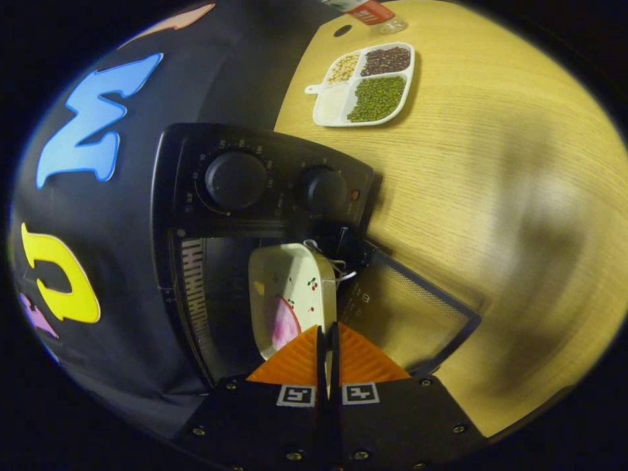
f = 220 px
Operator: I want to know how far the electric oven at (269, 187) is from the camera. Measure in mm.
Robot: It's about 134 millimetres away.
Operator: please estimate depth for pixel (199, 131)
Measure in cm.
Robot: It's about 9.4 centimetres away.
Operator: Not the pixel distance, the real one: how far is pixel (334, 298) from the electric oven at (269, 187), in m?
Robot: My estimate is 0.095 metres.
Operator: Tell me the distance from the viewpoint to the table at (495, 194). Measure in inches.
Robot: Estimated at 4.5 inches.
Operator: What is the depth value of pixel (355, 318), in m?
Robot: Roughly 0.194 metres from the viewpoint.
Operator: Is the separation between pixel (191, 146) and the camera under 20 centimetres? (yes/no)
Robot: yes
